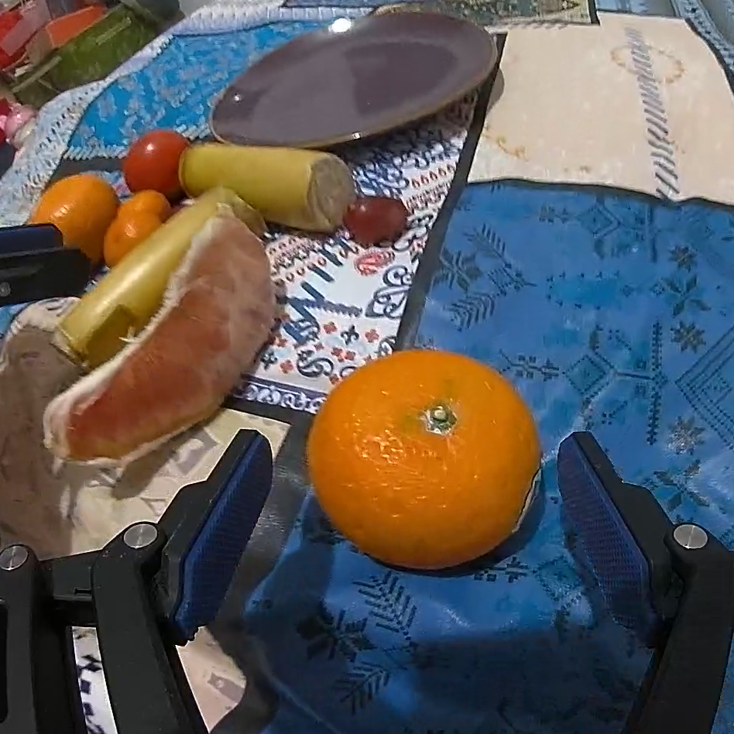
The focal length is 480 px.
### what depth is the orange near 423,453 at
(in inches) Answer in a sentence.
The depth is 4.3 in.

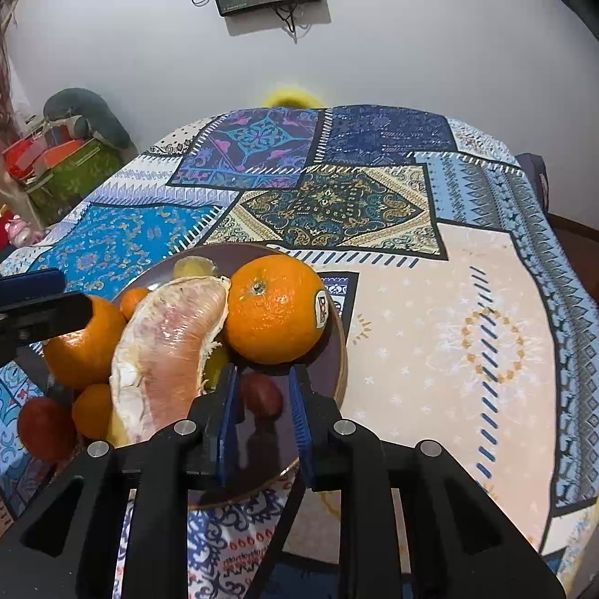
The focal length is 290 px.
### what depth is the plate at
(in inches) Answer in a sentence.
The depth is 5.2 in.

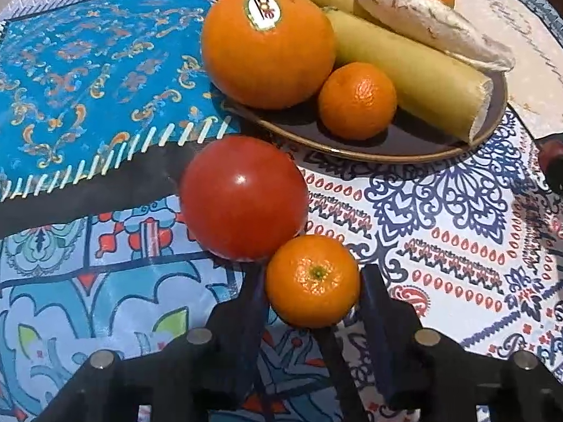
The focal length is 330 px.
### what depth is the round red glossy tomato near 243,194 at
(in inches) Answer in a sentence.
The depth is 4.2 in.

